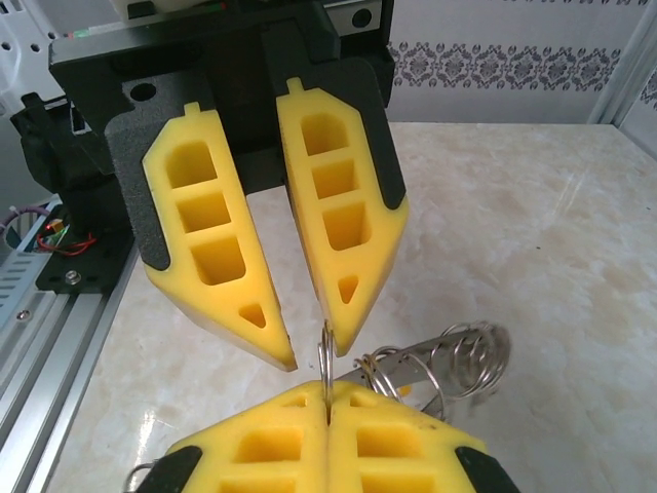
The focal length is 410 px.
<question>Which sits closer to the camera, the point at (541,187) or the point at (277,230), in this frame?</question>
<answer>the point at (277,230)</answer>
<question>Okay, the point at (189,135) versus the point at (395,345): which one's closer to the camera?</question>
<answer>the point at (189,135)</answer>
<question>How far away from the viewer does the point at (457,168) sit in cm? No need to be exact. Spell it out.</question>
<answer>fifty-six centimetres</answer>
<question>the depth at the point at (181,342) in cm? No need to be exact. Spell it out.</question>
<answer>thirty-five centimetres</answer>
